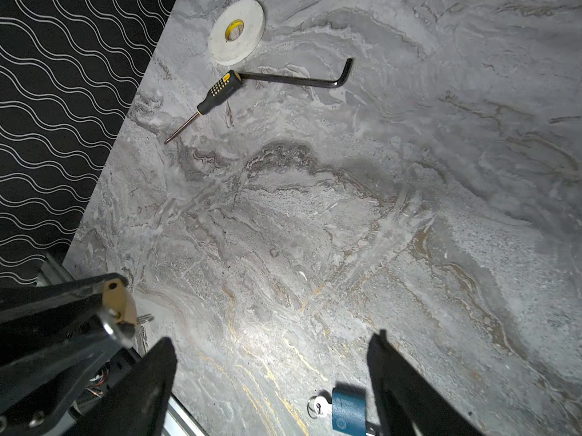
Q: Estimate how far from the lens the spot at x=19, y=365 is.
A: 4.1 inches.
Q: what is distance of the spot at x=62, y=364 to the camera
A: 4.4 inches.
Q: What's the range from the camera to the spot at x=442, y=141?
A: 11.7 inches.
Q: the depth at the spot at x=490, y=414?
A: 9.6 inches.
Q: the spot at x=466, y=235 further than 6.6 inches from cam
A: Yes.
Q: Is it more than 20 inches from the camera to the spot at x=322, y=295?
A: No.
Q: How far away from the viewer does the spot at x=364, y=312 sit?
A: 11.5 inches.
